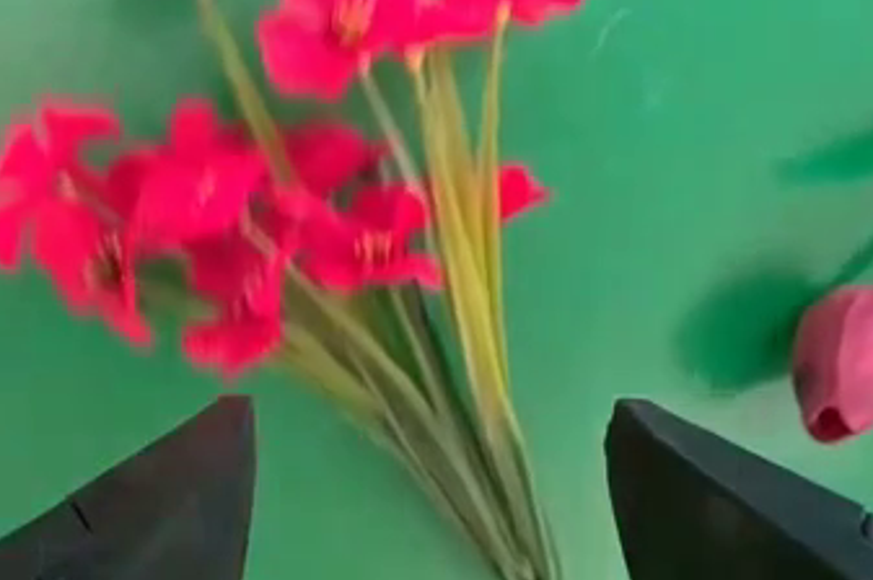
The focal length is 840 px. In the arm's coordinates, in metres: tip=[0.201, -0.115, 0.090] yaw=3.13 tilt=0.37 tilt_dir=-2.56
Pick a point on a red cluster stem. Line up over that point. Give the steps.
Red cluster stem: at (268, 203)
Going straight down, the gripper lands at: (265, 324)
Gap right in the image ≈ 0.001 m
Gap up in the image ≈ 0.027 m
Image right, in the arm's axes = (cos(yaw), sin(yaw)) = (cos(3.13), sin(3.13)) = (-1.000, 0.012)
Image up, in the arm's axes = (-sin(yaw), cos(yaw)) = (-0.012, -1.000)
Move = gap right * image right + gap up * image up = 0.001 * (-1.000, 0.012) + 0.027 * (-0.012, -1.000) = (-0.001, -0.027) m
New position = tip + move = (0.201, -0.115) + (-0.001, -0.027) = (0.200, -0.142) m
Length of the move = sqrt((-0.001)^2 + (-0.027)^2) = 0.027 m
Lined up to begin with (within 0.02 m)? 0.027 >= 0.02, so no
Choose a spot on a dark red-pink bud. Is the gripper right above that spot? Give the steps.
Dark red-pink bud: at (861, 356)
Going straight down, the gripper lands at: (265, 324)
Gap right in the image ≈ 0.162 m
Gap up in the image ≈ -0.017 m
Image right, in the arm's axes = (cos(yaw), sin(yaw)) = (cos(3.13), sin(3.13)) = (-1.000, 0.012)
Image up, in the arm's axes = (-sin(yaw), cos(yaw)) = (-0.012, -1.000)
Move = gap right * image right + gap up * image up = 0.162 * (-1.000, 0.012) + (-0.017) * (-0.012, -1.000) = (-0.162, 0.019) m
New position = tip + move = (0.201, -0.115) + (-0.162, 0.019) = (0.039, -0.096) m
Length of the move = sqrt((-0.162)^2 + 0.019^2) = 0.163 m
Lined up (within 0.02 m)? 0.163 >= 0.02, so no
